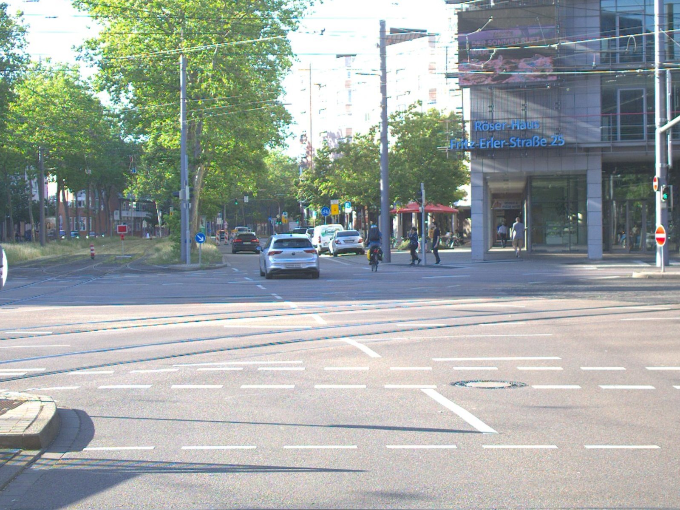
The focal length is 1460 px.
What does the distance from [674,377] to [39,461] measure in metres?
7.81

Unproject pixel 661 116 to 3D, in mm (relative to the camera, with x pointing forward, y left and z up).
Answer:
(60993, -13417, 5740)

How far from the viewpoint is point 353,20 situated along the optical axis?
1277 inches

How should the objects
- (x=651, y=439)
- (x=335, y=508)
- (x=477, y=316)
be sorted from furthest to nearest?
(x=477, y=316) → (x=651, y=439) → (x=335, y=508)

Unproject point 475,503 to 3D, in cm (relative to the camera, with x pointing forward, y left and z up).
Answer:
(820, -76, -139)

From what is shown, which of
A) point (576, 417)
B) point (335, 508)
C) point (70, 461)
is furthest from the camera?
point (576, 417)

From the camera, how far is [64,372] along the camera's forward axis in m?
16.4

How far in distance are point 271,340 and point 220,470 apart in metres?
11.2

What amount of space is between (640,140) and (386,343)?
43.8 m

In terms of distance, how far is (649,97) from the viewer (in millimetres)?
62462

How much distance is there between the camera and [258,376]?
15.5m

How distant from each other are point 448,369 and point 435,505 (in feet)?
26.0

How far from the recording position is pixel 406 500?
841 centimetres

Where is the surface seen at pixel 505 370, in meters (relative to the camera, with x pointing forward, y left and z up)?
(15.99, -1.81, -1.26)

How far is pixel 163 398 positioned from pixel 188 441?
2.82 m

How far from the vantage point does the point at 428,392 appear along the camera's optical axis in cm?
1388

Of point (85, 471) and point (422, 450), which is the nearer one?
point (85, 471)

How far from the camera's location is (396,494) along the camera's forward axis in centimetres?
850

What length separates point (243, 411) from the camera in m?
12.3

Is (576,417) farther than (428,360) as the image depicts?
No

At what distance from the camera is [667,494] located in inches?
340

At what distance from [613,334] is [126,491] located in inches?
509

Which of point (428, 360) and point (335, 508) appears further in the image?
point (428, 360)
